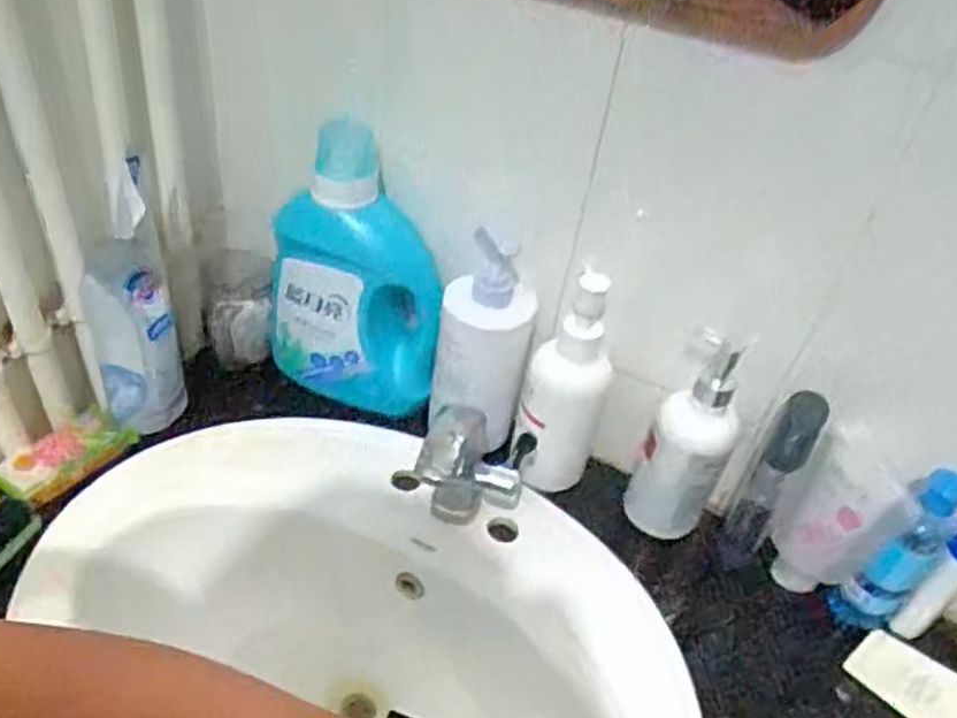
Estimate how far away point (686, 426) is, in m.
0.655
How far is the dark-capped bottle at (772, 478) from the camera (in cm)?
67.1
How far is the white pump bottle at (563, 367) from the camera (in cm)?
69.2
